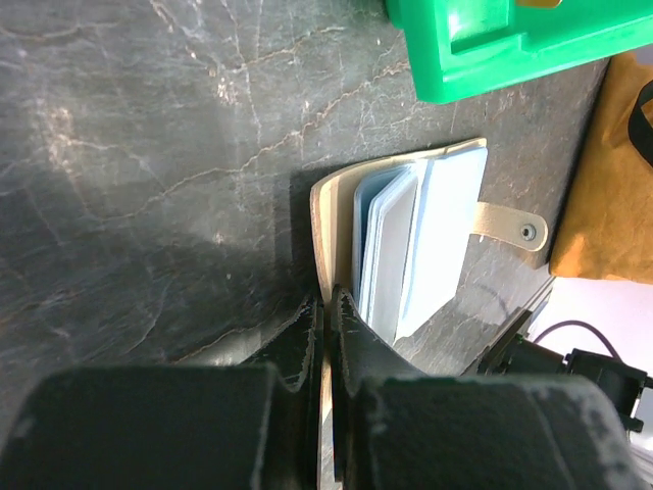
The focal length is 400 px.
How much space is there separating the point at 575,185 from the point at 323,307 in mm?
514

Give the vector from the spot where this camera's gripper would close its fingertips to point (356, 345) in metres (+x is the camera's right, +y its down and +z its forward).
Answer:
(0.008, 0.003, -0.058)

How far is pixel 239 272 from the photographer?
0.119m

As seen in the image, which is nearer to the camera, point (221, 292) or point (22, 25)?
point (22, 25)

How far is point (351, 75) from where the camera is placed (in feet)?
0.426

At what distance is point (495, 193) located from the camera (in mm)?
291

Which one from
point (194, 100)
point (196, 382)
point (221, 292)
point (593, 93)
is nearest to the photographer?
point (196, 382)

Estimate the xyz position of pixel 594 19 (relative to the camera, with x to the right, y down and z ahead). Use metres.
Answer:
(0.067, -0.057, 0.101)

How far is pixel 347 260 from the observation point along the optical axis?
5.70 inches

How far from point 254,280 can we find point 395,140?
0.083 metres

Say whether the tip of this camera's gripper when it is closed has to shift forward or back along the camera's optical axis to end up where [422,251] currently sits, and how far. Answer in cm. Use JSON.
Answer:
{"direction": "forward", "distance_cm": 5.5}

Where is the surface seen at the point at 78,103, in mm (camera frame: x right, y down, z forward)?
(-48, -27, 74)

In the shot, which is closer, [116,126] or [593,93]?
[116,126]

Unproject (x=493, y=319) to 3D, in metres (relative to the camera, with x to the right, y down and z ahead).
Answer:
(0.171, 0.078, 0.424)

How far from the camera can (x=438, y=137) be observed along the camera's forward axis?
19.2cm

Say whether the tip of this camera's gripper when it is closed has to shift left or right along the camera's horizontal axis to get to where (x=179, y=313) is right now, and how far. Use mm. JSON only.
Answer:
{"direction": "left", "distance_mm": 39}

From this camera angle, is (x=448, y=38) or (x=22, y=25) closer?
(x=22, y=25)

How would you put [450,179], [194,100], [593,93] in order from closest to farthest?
[194,100] < [450,179] < [593,93]

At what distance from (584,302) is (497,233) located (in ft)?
2.011

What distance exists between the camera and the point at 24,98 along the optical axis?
6.8cm

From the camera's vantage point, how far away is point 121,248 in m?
0.089

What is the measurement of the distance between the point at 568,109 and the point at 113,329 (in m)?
0.441

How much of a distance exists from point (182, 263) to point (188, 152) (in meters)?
0.028

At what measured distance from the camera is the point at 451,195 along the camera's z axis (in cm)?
21.0

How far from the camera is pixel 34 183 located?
0.072 meters

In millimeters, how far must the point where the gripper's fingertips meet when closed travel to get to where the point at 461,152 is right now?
112
